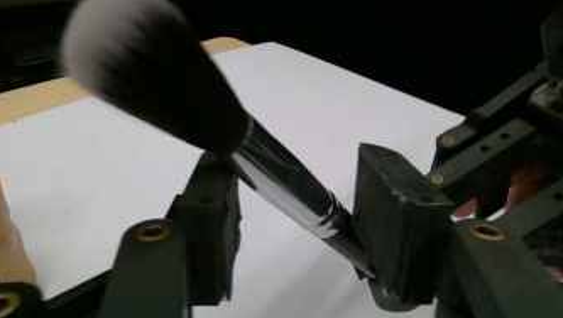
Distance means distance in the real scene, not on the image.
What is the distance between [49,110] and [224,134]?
35.3 centimetres

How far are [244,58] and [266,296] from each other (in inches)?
15.08

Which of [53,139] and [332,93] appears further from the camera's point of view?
[332,93]

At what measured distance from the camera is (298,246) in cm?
26.4

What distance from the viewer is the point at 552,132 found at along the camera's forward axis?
0.151 meters

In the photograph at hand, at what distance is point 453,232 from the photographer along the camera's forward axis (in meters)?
0.076

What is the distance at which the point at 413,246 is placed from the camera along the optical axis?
80 millimetres

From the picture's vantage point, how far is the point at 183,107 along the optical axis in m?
0.067

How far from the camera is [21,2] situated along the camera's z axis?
1.334 meters

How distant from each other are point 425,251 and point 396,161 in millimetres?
27

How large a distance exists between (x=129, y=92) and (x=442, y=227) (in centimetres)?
7.1

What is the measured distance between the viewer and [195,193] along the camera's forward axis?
79 mm

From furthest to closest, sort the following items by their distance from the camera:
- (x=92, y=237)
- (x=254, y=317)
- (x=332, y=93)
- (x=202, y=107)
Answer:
(x=332, y=93), (x=92, y=237), (x=254, y=317), (x=202, y=107)

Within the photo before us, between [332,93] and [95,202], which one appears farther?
[332,93]

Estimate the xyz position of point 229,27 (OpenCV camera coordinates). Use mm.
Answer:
(-188, -469, 1332)

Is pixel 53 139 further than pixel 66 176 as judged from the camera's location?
Yes

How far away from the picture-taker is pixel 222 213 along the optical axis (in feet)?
0.252

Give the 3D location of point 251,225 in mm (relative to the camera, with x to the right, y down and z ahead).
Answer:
(-23, 50, 274)

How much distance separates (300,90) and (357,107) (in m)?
0.075

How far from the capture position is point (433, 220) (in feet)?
0.256

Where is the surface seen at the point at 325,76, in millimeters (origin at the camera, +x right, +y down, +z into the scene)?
(61, -114, 517)

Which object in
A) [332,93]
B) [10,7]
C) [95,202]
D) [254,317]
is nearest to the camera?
[254,317]

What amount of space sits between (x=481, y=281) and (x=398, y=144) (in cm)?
35.2
